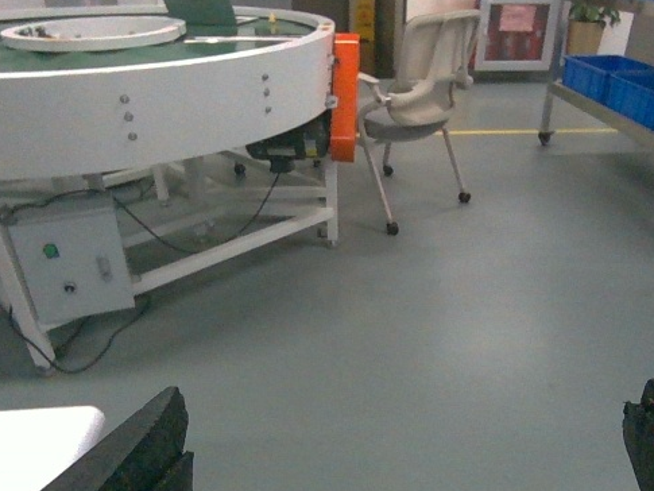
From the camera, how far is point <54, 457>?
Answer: about 0.4 meters
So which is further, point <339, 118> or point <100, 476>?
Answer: point <339, 118>
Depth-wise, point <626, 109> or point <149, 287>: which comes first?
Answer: point <149, 287>
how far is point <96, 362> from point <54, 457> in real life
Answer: about 1.4 meters
